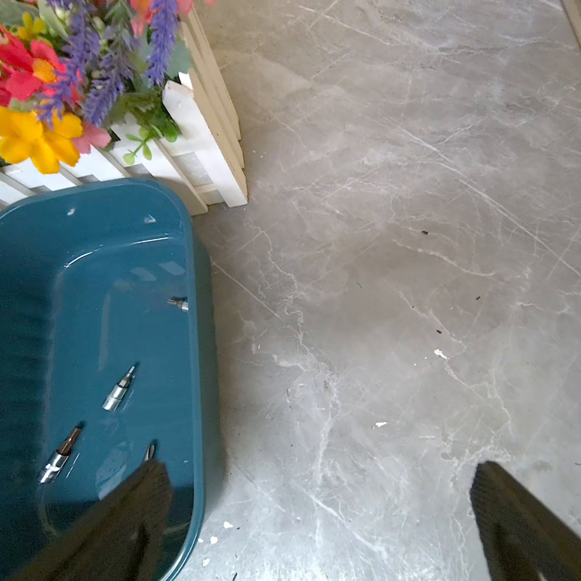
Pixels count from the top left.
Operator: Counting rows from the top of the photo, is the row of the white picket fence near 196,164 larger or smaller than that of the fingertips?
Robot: Smaller
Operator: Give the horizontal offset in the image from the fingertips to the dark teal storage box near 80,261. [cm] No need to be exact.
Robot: 21 centimeters to the left
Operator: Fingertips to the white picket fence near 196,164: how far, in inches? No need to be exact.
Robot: About 9 inches
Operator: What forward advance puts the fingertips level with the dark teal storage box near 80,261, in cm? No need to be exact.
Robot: About 21 centimeters
